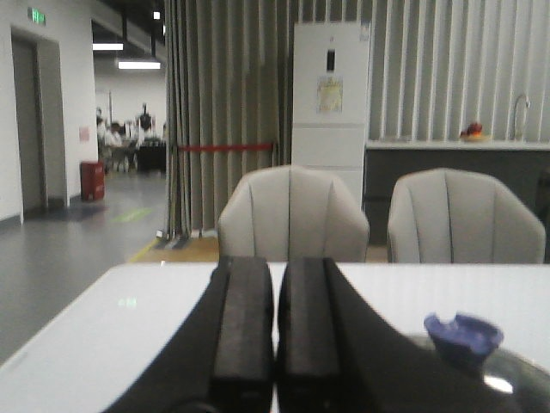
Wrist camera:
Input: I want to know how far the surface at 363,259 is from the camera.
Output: approx. 129.4 cm
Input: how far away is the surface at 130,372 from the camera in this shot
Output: approx. 50.7 cm
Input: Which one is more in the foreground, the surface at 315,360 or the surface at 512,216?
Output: the surface at 315,360
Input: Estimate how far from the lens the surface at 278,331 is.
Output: approx. 9.2 cm
